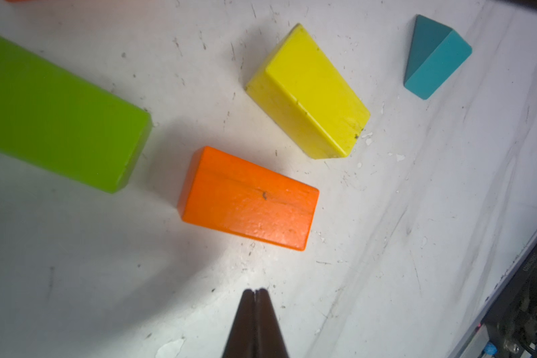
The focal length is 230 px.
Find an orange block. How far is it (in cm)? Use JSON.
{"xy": [249, 199], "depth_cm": 9.7}
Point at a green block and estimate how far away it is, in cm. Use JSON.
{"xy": [38, 115], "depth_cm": 6.9}
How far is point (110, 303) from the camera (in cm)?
10.4
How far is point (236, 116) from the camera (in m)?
0.125
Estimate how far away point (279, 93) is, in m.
0.107
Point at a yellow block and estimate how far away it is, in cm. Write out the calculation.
Position in the image: (310, 90)
Edges: (270, 55), (355, 143)
Size in the image = sqrt((355 - 270)^2 + (143 - 55)^2) = 122 px
Physical size ≈ 6.0 cm
Depth = focal length * physical size / size in the image = 230 * 6.0 / 122 = 11.3 cm
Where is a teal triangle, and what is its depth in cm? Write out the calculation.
Position in the image: (435, 58)
Edges: (411, 40), (448, 77)
Size in the image = sqrt((448 - 411)^2 + (77 - 40)^2) = 52 px
Physical size ≈ 3.9 cm
Depth = focal length * physical size / size in the image = 230 * 3.9 / 52 = 17.2 cm
